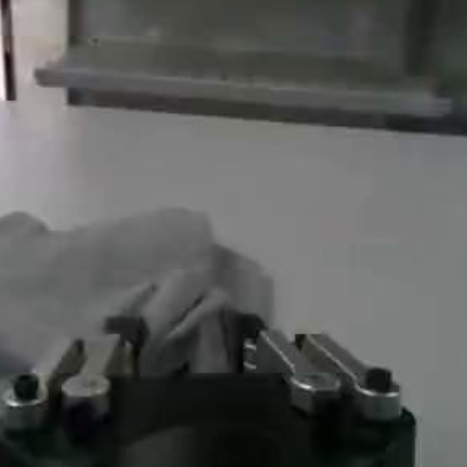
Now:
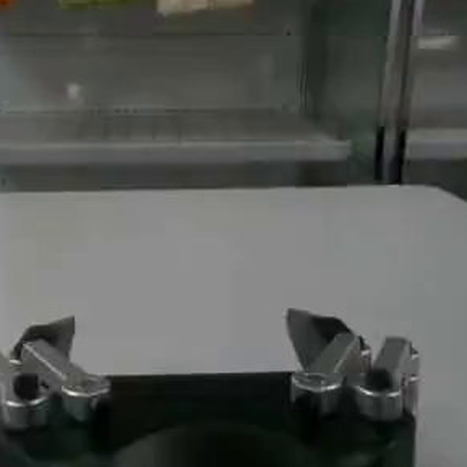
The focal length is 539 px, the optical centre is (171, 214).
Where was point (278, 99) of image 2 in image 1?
[377, 51]
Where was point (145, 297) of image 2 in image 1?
[263, 211]
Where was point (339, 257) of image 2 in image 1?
[445, 199]
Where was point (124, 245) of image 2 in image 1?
[238, 167]
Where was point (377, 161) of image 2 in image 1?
out of view
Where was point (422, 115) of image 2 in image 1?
out of view
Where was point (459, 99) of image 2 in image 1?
out of view
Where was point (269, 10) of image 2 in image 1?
out of view
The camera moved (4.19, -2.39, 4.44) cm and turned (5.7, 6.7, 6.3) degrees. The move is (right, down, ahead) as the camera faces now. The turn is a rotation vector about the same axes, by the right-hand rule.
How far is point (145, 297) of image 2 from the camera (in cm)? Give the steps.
In image 1: (263, 211)
Lens distortion: small
Without the rotation = (263, 211) rotated by (-5.7, -6.7, -6.3) degrees = (201, 258)
Disparity in x = 201 - 145 = 56 px
Pixels from centre = 201 - 171 = 30 px
Depth = (focal length * move right - pixels from centre * move ahead) / disparity = (539 * 4.19 - 30 * 4.44) / 56 = (2258.41 - 133.2) / 56 = 2125.21 / 56 = 38.0 cm
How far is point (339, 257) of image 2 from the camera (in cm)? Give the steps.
In image 1: (445, 199)
Lens distortion: small
Without the rotation = (445, 199) rotated by (-5.7, -6.7, -6.3) degrees = (370, 227)
Disparity in x = 370 - 339 = 31 px
Pixels from centre = 370 - 171 = 199 px
Depth = (focal length * move right - pixels from centre * move ahead) / disparity = (539 * 4.19 - 199 * 4.44) / 31 = (2258.41 - 883.56) / 31 = 1374.85 / 31 = 44.3 cm
